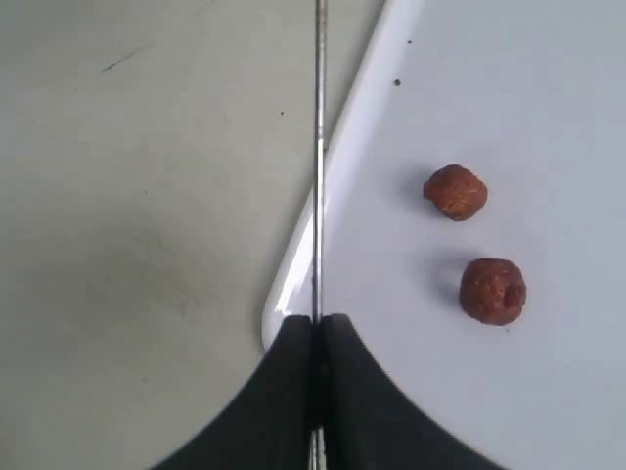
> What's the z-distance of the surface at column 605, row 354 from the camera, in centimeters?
18.0 cm, roughly.
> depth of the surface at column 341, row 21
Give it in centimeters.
29.5 cm or so.
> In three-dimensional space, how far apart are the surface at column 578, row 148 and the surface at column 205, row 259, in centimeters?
Roughly 20.8 cm in a straight line.
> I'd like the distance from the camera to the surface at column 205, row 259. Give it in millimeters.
Maybe 298 mm.
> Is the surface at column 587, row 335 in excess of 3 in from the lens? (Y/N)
Y.
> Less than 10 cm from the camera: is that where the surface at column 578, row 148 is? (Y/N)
N.
